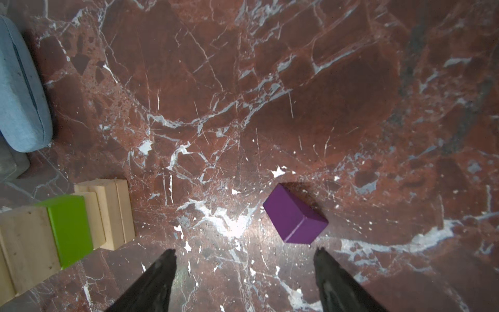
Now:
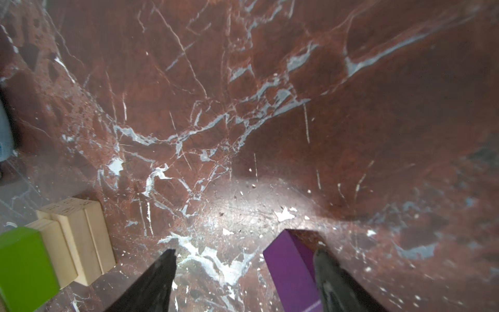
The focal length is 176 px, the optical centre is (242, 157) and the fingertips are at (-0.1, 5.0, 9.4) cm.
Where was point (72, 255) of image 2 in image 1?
[104, 222]
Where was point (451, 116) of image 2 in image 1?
[374, 96]
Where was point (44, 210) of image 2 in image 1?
[82, 185]
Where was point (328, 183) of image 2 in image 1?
[306, 145]
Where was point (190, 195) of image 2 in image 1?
[207, 165]
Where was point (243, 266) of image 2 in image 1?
[248, 219]
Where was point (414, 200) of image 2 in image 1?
[361, 151]
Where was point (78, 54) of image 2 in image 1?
[124, 62]
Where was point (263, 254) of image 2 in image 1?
[263, 206]
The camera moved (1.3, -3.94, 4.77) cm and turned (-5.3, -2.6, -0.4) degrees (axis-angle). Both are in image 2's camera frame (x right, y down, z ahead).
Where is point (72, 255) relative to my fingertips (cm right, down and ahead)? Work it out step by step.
Match in image 1: (104, 222)
Lens distortion: small
With the camera's turn undone = (104, 222) rotated by (5.3, 2.6, 0.4) degrees = (120, 201)
Parallax in y = 201 − 255 = -54 px
Pixels from centre = 201 − 157 = 44 px
Depth = (focal length × move down − pixels from centre × move ahead) / parallax = (176 × (-3.94) − 44 × 4.77) / (-54) = (-693.44 − 209.88) / (-54) = -903.32 / (-54) = 16.7 cm
Right of the camera ≈ -16.2 cm
Down from the camera ≈ 8.7 cm
Offset = (right, down, depth) − fingertips = (-16.2, 8.7, 16.7) − (-0.1, 5.0, 9.4) = (-16.1, 3.7, 7.3) cm
Between the fingers? no
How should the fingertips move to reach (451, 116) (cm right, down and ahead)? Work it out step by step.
Match in image 1: (374, 96)
Lens distortion: small
With the camera's turn undone = (374, 96) rotated by (5.3, 2.6, 0.4) degrees = (393, 75)
Parallax in x = 393 − 451 = -58 px
Pixels from centre = 393 − 242 = 151 px
Depth = (focal length × move right − pixels from centre × move ahead) / parallax = (176 × 1.3 − 151 × 4.77) / (-58) = (228.8 − 720.27) / (-58) = -491.47 / (-58) = 8.5 cm
Right of the camera ≈ 10.1 cm
Down from the camera ≈ -1.8 cm
Offset = (right, down, depth) − fingertips = (10.1, -1.8, 8.5) − (-0.1, 5.0, 9.4) = (10.2, -6.8, -0.9) cm
Between the fingers? no
